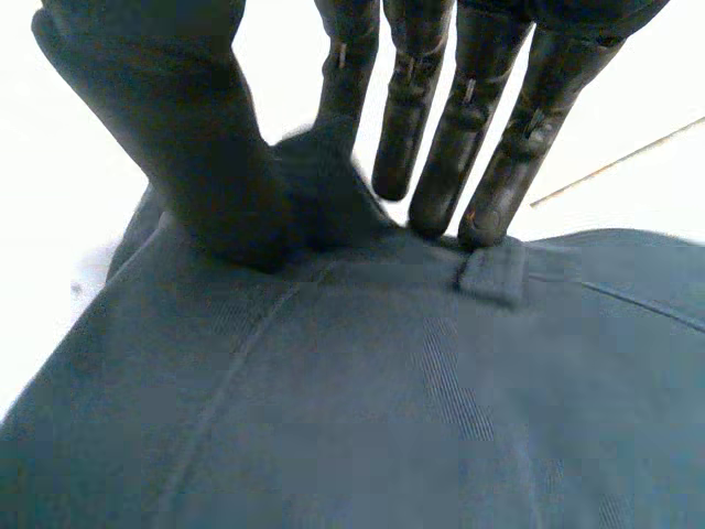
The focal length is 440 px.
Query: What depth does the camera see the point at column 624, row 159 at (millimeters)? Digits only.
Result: 801
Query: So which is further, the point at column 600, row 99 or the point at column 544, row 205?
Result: point at column 544, row 205
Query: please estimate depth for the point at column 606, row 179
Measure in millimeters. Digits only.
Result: 807
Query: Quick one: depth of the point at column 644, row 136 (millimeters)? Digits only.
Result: 767
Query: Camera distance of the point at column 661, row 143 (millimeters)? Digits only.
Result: 763
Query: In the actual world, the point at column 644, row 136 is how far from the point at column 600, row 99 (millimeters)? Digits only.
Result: 117
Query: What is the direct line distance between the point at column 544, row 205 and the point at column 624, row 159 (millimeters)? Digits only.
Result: 158
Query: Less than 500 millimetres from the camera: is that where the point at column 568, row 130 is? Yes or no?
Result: no
